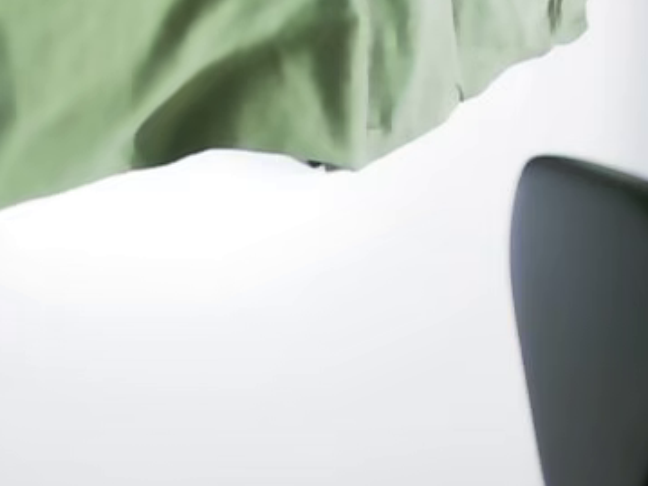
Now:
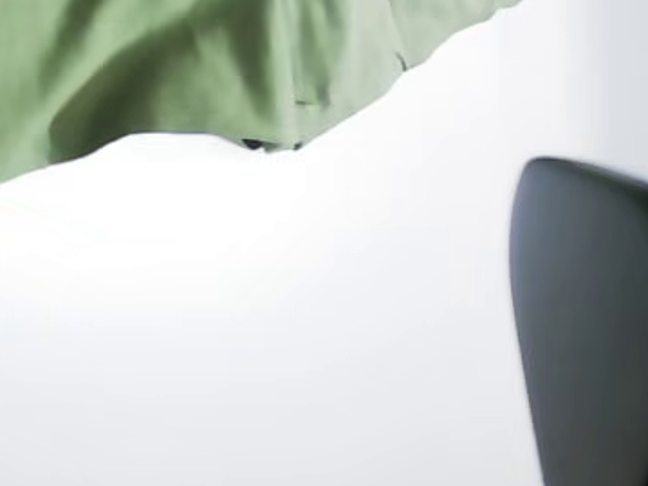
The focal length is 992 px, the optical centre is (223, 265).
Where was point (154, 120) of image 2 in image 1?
[235, 136]
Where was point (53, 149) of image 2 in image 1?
[136, 156]
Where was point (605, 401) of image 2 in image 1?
on the gripper
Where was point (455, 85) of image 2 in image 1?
[504, 121]
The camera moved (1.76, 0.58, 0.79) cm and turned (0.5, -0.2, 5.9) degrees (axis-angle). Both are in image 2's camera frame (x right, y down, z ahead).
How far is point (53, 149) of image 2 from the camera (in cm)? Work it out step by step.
Same point in image 1: (136, 156)
Lens distortion: small
Without the rotation = (136, 156) rotated by (-0.5, 0.2, -5.9) degrees = (129, 174)
Shift in x = 129 − 53 = 76 px
Pixels from centre = 129 − 223 = -94 px
Depth = (focal length × move right − pixels from centre × move ahead) ÷ shift = (992 × 1.76 − (-94) × 0.79) ÷ 76 = (1745.92 − (-74.26)) ÷ 76 = 1820.18 ÷ 76 = 23.9 cm
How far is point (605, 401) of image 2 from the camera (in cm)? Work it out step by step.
Same point in image 1: it moves with the camera, so can't triangulate
Estimated depth ≈ 8.7 cm
